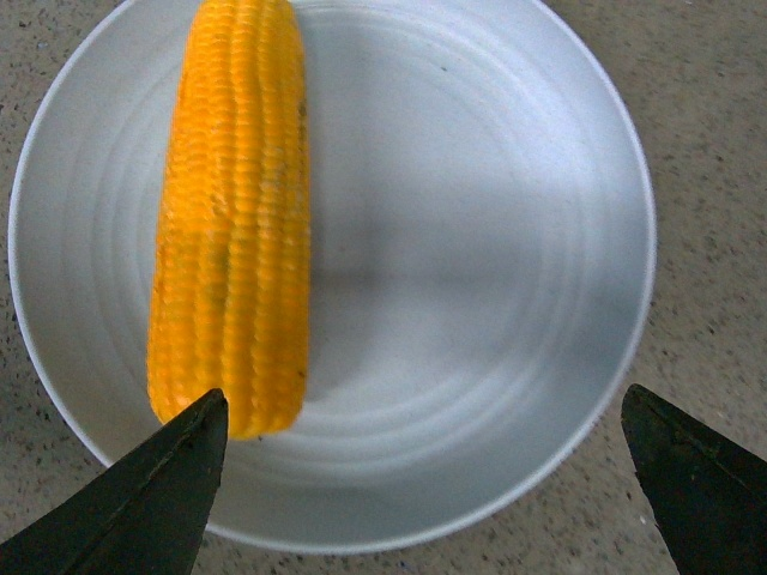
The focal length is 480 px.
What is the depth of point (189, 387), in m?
0.135
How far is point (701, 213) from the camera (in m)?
0.198
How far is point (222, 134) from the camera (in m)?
0.145
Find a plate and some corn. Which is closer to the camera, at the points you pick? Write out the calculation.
Plate: pixel (483, 232), depth: about 18.8 cm
Corn: pixel (230, 290), depth: about 13.9 cm
Compare the depths: 13.9 < 18.8
Answer: corn
